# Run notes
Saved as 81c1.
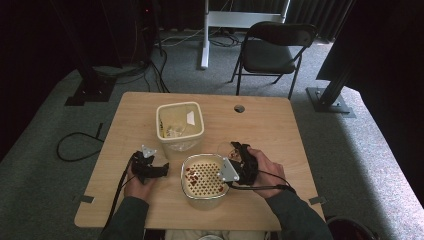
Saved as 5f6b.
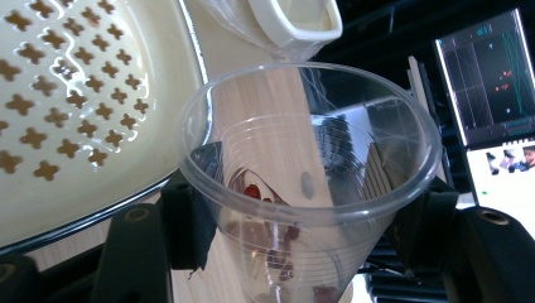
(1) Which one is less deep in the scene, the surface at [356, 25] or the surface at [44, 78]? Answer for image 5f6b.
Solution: surface at [44, 78]
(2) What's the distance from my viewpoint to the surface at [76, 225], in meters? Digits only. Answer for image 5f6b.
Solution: 0.08
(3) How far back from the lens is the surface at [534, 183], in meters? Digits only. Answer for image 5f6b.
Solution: 1.41
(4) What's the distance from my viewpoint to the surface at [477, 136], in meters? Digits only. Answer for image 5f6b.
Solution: 1.52
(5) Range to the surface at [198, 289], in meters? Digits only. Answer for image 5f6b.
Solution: 0.26
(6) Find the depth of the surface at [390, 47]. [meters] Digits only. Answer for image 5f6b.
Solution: 1.87
